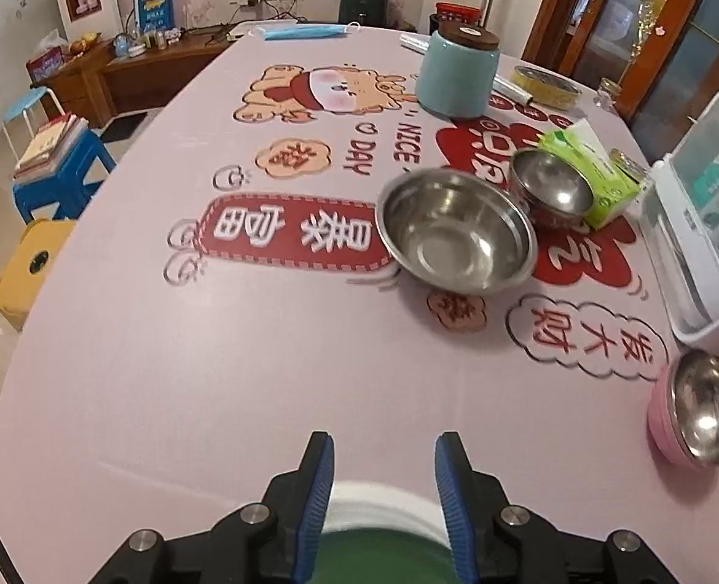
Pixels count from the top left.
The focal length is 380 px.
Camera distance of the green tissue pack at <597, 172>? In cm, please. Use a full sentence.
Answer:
The green tissue pack at <597, 172> appears at a camera distance of 39.2 centimetres.
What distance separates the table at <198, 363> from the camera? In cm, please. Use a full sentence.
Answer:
Relative to the camera, the table at <198, 363> sits at a depth of 29.6 centimetres.
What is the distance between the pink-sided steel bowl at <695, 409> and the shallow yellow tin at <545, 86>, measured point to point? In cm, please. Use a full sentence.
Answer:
A string stretched from the pink-sided steel bowl at <695, 409> to the shallow yellow tin at <545, 86> would measure 58.0 centimetres.
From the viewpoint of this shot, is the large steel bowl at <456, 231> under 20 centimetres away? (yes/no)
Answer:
No.
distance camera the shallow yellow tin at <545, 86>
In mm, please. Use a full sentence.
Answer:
Measured from the camera, the shallow yellow tin at <545, 86> is 561 millimetres away.
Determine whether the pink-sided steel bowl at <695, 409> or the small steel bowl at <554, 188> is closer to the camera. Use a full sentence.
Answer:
In the depth comparison of the pink-sided steel bowl at <695, 409> and the small steel bowl at <554, 188>, the closer one is the pink-sided steel bowl.
